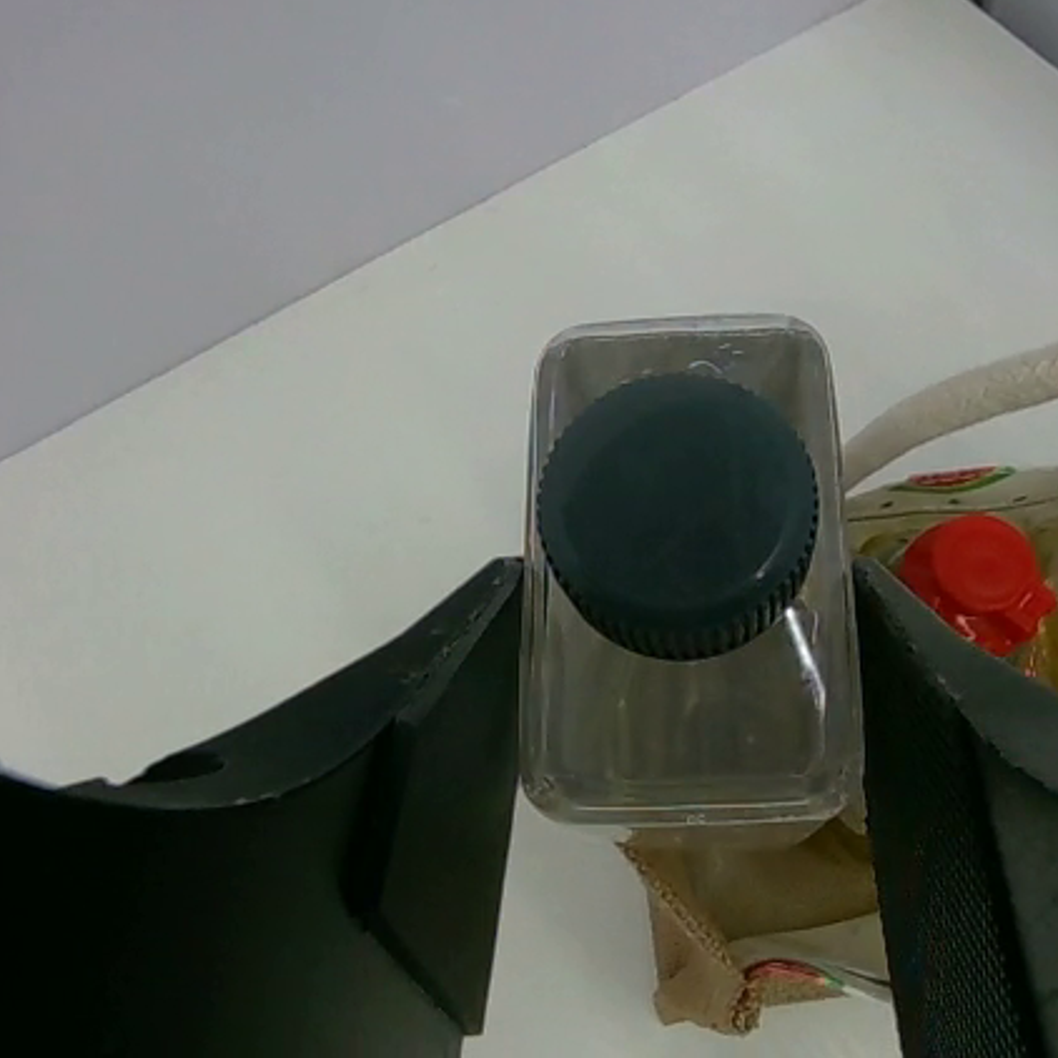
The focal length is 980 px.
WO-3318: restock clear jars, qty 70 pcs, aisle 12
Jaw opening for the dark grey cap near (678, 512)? ~34 millimeters
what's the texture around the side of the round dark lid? It has fine vertical ridges all the way around its edge.
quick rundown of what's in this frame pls Black gripper jaws hold a clear rectangular container with a dark round lid above a white surface, with a red cap, a cream-coloured bag with watermelon prints and some brown cardboard-like material nearby.
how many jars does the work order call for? 70 pcs
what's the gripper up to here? gripping a clear container
